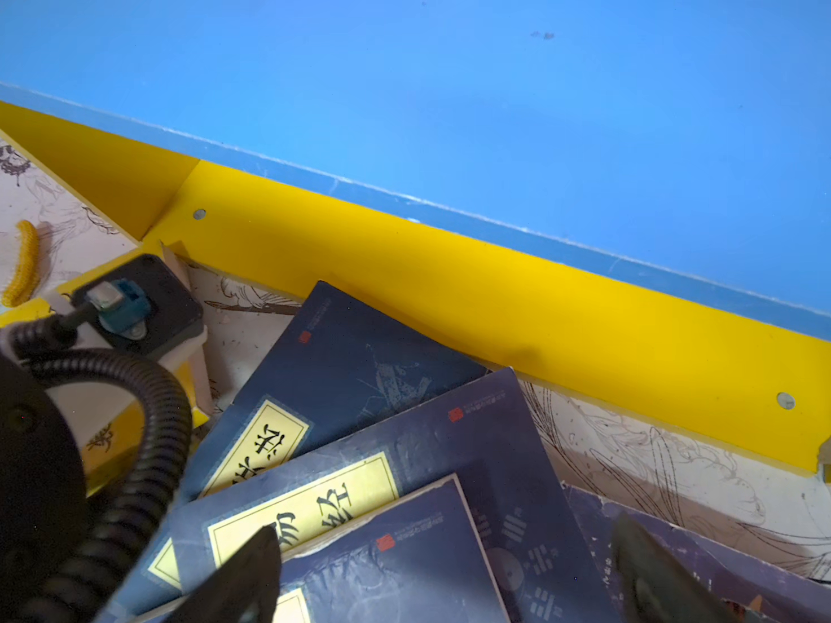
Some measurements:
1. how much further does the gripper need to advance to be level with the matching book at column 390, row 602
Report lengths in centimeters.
3.6cm
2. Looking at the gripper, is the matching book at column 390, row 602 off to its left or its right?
Left
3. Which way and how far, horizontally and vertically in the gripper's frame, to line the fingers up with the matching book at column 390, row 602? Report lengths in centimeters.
Left 2.5cm, down 8.3cm
